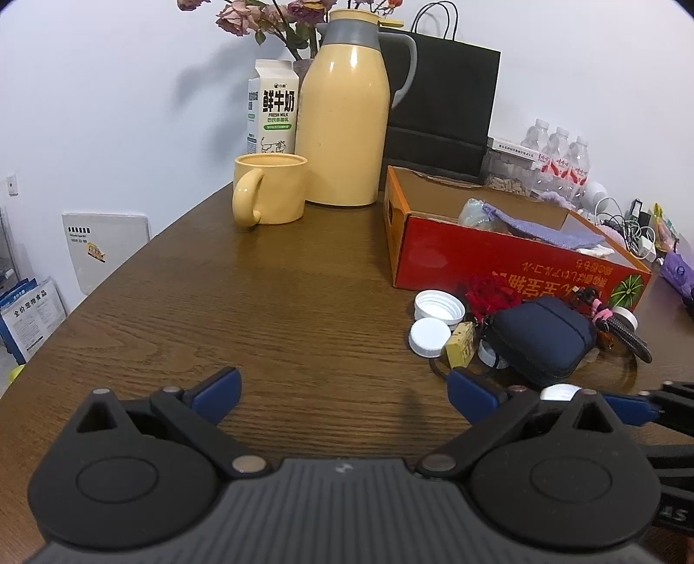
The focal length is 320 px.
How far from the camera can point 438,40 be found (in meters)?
0.450

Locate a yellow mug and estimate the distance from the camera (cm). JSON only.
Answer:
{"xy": [269, 195], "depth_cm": 37.2}

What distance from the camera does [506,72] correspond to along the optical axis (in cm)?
53.7

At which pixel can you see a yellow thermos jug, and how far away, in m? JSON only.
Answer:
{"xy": [347, 117], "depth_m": 0.410}

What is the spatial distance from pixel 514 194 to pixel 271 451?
19.25 inches

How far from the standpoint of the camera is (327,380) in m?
0.197

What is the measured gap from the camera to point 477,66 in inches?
17.99

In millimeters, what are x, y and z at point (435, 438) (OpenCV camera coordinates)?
(51, 84, 165)

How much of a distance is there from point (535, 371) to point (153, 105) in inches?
36.38

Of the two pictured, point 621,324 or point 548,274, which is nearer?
point 621,324

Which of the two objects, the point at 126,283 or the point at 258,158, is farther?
the point at 258,158

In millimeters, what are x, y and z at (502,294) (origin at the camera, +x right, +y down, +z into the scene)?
(131, 4, 248)

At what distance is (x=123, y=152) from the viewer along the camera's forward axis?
2.264 ft

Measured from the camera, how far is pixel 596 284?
10.75 inches

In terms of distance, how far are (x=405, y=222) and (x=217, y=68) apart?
659mm

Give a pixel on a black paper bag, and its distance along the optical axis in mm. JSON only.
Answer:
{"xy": [443, 100], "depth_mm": 509}

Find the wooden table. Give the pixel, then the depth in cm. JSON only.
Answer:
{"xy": [260, 313], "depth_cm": 24.6}

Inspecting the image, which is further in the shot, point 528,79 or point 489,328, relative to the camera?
point 528,79

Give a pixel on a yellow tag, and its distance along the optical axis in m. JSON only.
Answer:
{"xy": [462, 345], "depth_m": 0.208}

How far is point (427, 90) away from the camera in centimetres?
50.6

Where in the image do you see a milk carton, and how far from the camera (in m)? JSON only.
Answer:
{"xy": [271, 113], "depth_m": 0.487}

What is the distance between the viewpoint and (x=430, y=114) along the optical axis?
527mm

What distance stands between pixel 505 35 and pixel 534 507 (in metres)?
0.821
